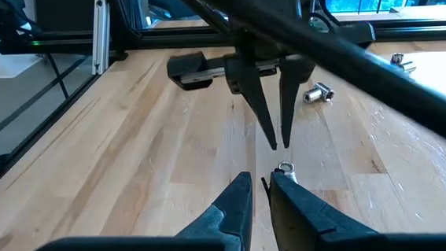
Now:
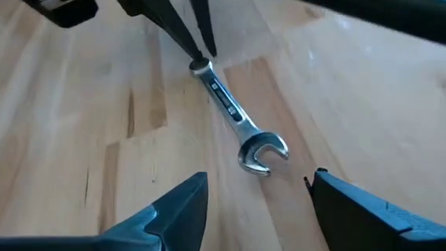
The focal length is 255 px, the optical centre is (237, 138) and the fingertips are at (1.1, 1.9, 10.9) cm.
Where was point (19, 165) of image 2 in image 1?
[139, 211]
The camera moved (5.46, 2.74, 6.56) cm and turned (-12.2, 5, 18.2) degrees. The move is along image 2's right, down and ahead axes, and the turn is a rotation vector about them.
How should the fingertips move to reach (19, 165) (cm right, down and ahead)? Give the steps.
Match in image 1: (139, 211)
Lens distortion: small
With the camera's turn undone = (139, 211) rotated by (12.2, -5, -18.2) degrees = (138, 187)
Parallax in x = 138 - 19 = 119 px
Pixels from centre = 138 - 237 = -99 px
Depth = (focal length * move right - pixels from centre * move ahead) / parallax = (255 * 5.46 - (-99) * 6.56) / 119 = (1392.3 - (-649.44)) / 119 = 2041.74 / 119 = 17.2 cm
Right of the camera ~ -15.0 cm
Down from the camera ~ 1.8 cm
Offset = (right, down, depth) - fingertips = (-15.0, 1.8, 17.2) - (1.1, 1.9, 10.9) = (-16.1, -0.1, 6.3) cm
Between the fingers? no
